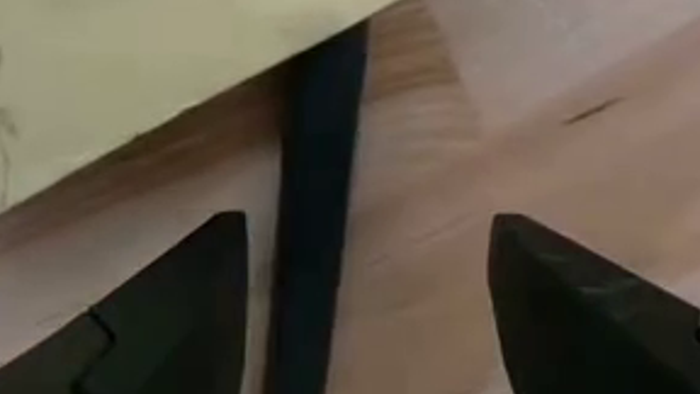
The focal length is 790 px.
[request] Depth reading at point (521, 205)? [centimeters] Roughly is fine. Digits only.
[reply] 12
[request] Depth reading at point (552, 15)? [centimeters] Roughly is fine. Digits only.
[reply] 11
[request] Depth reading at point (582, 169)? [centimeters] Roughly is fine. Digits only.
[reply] 12
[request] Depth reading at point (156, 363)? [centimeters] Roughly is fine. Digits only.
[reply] 7
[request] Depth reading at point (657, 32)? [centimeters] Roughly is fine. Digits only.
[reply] 11
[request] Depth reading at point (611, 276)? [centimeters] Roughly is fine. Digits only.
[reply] 9
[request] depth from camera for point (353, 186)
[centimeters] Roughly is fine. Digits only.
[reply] 11
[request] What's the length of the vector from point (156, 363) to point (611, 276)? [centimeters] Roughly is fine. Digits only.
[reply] 5
